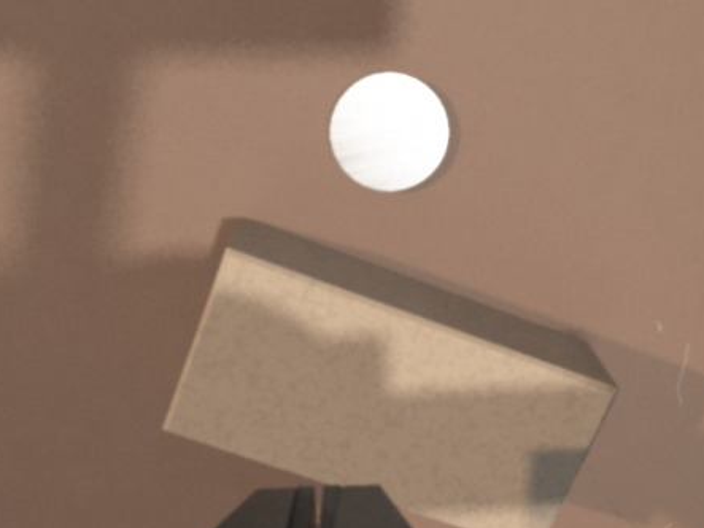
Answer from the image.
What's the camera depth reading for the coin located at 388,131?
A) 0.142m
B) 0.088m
A
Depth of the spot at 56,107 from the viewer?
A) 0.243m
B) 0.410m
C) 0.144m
C
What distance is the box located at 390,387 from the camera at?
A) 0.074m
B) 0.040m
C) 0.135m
C
